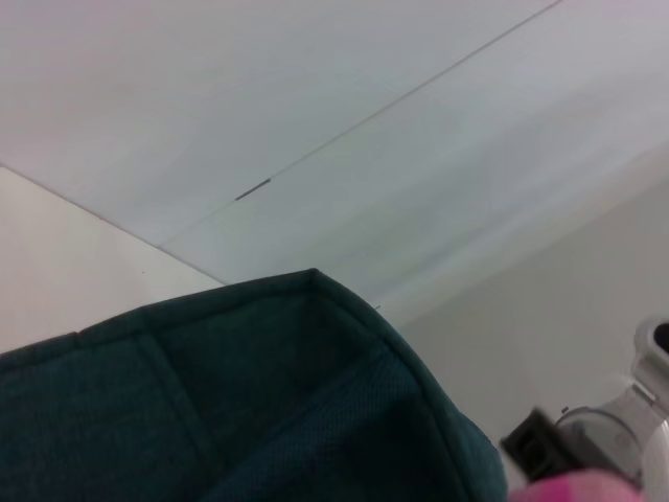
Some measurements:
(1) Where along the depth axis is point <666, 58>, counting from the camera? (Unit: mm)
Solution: 905
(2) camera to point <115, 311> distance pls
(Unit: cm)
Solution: 54.3
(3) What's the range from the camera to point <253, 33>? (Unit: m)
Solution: 0.481
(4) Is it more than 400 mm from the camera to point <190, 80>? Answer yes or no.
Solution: Yes
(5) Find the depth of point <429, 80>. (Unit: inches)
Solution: 25.8
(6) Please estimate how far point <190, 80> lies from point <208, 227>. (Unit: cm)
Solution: 24.4
